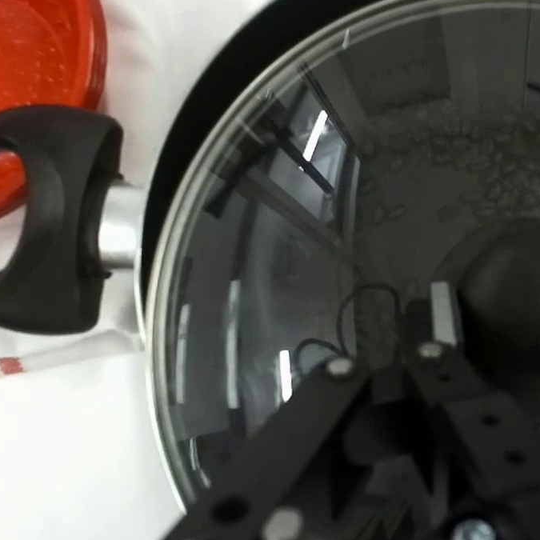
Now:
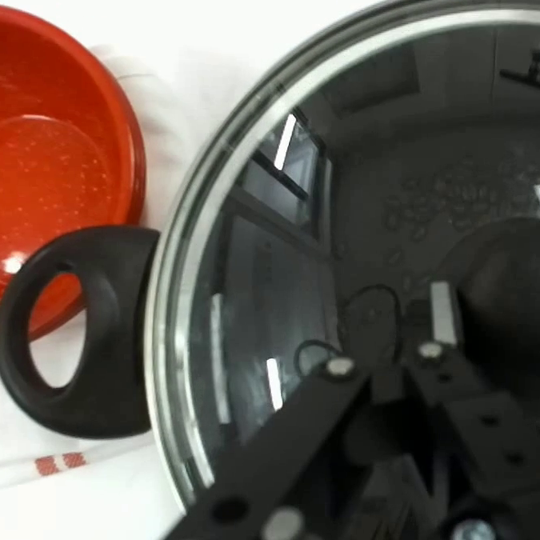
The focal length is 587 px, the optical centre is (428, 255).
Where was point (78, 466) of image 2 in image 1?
[15, 373]
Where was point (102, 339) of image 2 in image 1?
[42, 226]
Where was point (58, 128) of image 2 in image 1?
[13, 8]
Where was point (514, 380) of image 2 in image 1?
moved
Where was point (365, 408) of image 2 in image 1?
on the gripper
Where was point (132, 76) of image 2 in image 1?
out of view
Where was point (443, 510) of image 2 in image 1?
on the gripper
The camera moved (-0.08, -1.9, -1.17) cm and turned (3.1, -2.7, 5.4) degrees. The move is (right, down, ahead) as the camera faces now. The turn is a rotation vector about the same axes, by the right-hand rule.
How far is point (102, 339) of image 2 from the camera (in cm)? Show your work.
Same point in image 1: (42, 226)
Lens distortion: small
Corrected for the turn = (42, 226) rotated by (-3.1, 2.7, -5.4) degrees = (81, 292)
Disparity in y = 292 − 339 = -47 px
Pixels from centre = 292 − 255 = 37 px
Depth = (focal length × move down − pixels from centre × move ahead) / disparity = (587 × (-1.9) − 37 × (-1.17)) / (-47) = (-1115.3 − (-43.29)) / (-47) = -1072.01 / (-47) = 22.8 cm
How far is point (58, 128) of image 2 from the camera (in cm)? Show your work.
Same point in image 1: (13, 8)
Lens distortion: small
Corrected for the turn = (13, 8) rotated by (-3.1, 2.7, -5.4) degrees = (42, 88)
Disparity in y = 88 − 128 = -40 px
Pixels from centre = 88 − 255 = -167 px
Depth = (focal length × move down − pixels from centre × move ahead) / disparity = (587 × (-1.9) − (-167) × (-1.17)) / (-40) = (-1115.3 − 195.39) / (-40) = -1310.69 / (-40) = 32.8 cm
